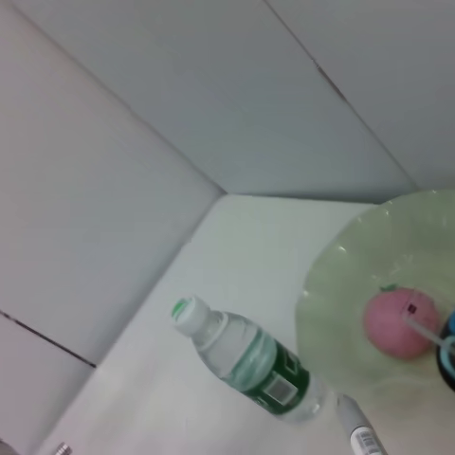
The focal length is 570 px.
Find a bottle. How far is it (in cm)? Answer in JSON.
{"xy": [238, 351], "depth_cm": 50.4}
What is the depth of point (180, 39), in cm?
63.9
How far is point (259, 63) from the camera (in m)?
0.600
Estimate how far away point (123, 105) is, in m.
0.870
